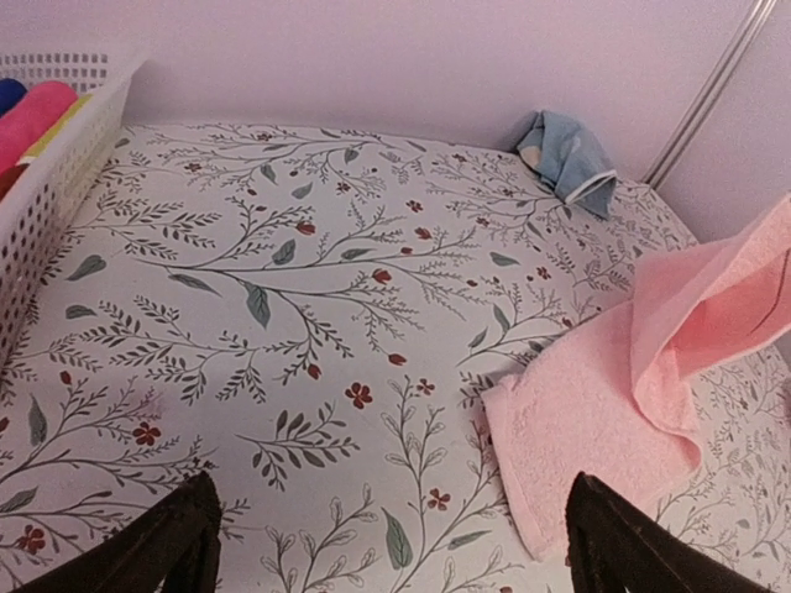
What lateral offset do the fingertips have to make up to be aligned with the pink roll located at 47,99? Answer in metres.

Left: 0.285 metres.

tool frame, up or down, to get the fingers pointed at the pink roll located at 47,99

Up.

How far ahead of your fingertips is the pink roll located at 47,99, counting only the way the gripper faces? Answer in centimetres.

22.3 centimetres.

